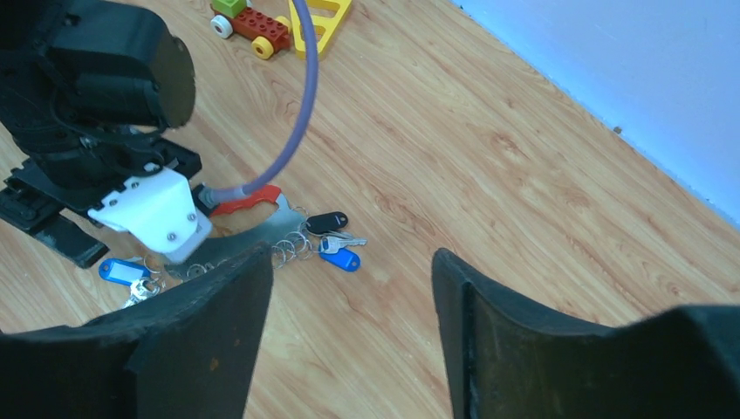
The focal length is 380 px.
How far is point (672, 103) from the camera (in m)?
0.498
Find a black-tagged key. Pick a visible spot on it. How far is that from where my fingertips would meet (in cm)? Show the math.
Where the fingertips would meet: pixel (351, 252), depth ≈ 14.9 cm
Black-tagged key: pixel (327, 221), depth ≈ 42.2 cm
Ahead = object depth - fingertip depth = 42.2 - 14.9 = 27.3 cm
Right of the fingertips ≈ -3.8 cm
Down from the fingertips ≈ -0.2 cm
Straight-line distance = sqrt(ahead^2 + right^2 + down^2) = sqrt(27.3^2 + (-3.8)^2 + (-0.2)^2) = 27.6 cm
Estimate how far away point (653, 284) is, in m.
0.461
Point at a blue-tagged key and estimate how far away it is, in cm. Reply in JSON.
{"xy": [341, 259], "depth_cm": 41.1}
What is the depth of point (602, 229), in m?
0.481
